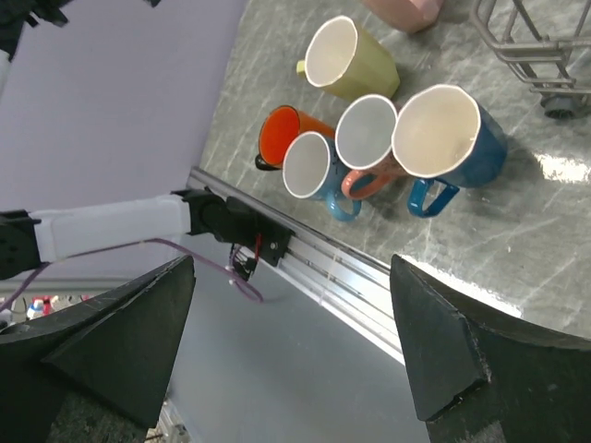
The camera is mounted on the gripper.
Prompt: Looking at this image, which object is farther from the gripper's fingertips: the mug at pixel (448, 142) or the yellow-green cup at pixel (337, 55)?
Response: yellow-green cup

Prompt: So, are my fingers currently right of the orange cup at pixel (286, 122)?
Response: yes

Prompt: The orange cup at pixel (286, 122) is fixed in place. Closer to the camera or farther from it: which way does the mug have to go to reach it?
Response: farther

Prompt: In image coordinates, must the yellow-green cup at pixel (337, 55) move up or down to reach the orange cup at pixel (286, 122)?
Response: down

